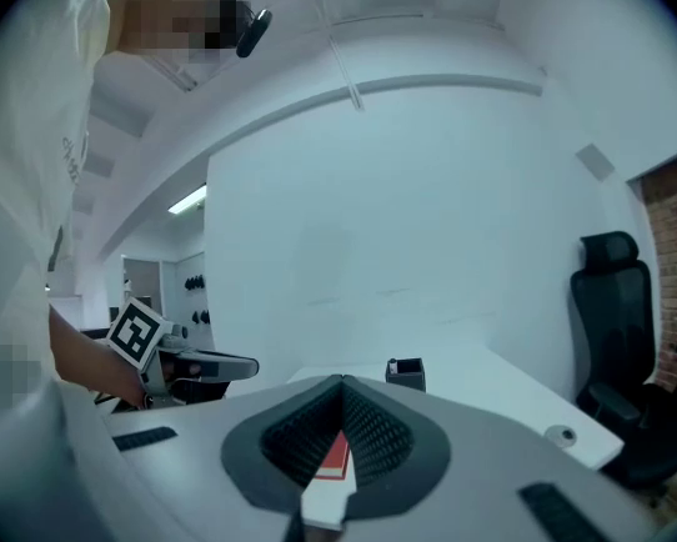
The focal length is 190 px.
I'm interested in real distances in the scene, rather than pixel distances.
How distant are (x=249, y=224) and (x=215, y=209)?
293 millimetres

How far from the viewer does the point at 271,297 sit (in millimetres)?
821

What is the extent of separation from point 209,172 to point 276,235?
0.717 m

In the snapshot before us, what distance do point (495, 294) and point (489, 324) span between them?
0.119 metres

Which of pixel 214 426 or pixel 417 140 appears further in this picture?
pixel 417 140

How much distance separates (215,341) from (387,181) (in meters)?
1.171

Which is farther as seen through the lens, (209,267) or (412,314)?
(209,267)

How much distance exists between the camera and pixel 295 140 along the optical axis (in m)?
0.853

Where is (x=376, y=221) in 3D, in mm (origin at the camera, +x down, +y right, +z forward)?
(-197, 150, 733)

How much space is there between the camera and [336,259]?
2.497ft

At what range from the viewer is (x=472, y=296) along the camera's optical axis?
0.623m

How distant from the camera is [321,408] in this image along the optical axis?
3.14 inches

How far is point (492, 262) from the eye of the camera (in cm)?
61.1

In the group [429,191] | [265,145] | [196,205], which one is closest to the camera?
[429,191]

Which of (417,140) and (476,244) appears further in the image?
(417,140)

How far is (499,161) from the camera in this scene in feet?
2.037

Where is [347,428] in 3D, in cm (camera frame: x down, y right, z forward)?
(8.7, 0.5, 8.3)

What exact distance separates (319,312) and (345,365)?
0.245m

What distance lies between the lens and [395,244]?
2.330 ft

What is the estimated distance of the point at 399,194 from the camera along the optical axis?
719 millimetres

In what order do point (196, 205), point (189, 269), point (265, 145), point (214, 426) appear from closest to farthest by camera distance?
point (214, 426), point (265, 145), point (196, 205), point (189, 269)

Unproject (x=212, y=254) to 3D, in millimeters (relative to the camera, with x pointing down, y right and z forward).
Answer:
(-102, -685, 930)

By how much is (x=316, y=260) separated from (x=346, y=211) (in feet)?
0.773
